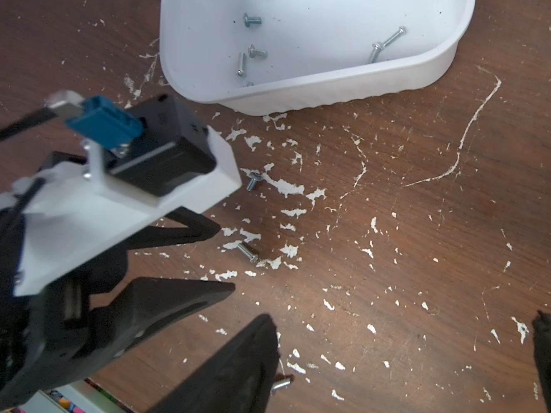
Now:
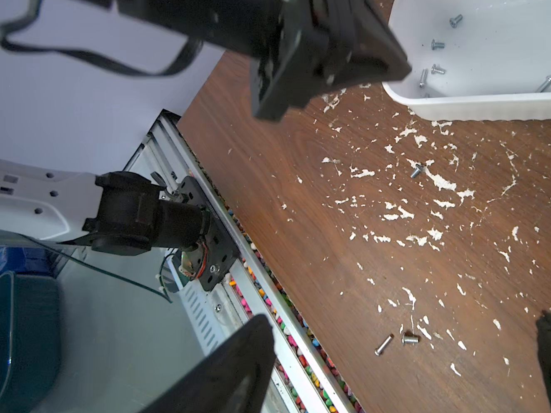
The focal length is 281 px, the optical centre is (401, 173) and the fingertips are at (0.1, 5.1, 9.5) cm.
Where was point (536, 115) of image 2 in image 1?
[372, 91]
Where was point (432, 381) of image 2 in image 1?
out of view
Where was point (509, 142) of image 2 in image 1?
[352, 125]
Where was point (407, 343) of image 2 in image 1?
[278, 389]
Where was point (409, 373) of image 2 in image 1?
out of view
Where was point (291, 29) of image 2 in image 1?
out of view
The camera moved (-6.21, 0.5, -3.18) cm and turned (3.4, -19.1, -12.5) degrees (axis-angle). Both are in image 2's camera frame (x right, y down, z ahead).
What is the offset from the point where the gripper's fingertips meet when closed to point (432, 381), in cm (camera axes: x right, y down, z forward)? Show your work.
In image 1: out of view, so can't triangulate
Estimated depth ≈ 26.2 cm
Right of the camera ≈ 2.9 cm
Down from the camera ≈ 18.2 cm
From the fingertips = (right, down, depth) - fingertips = (2.9, 18.2, 26.2) - (0.1, 5.1, 9.5) = (2.8, 13.1, 16.7) cm
Between the fingers? no
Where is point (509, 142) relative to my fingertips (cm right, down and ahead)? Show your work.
In image 1: (352, 125)
Lens distortion: small
Corrected for the turn = (352, 125) rotated by (-3.4, 19.1, 12.5) degrees = (456, 143)
Disparity in x = 456 - 509 = -53 px
Pixels from centre = 456 - 401 = 55 px
Depth = (focal length · move right - pixels from centre · move ahead) / disparity = (281 · (-6.21) - 55 · (-3.18)) / (-53) = (-1745.01 - (-174.9)) / (-53) = -1570.11 / (-53) = 29.6 cm
Right of the camera ≈ 11.3 cm
Down from the camera ≈ -3.0 cm
From the fingertips = (right, down, depth) - fingertips = (11.3, -3.0, 29.6) - (0.1, 5.1, 9.5) = (11.2, -8.1, 20.1) cm
Between the fingers? no
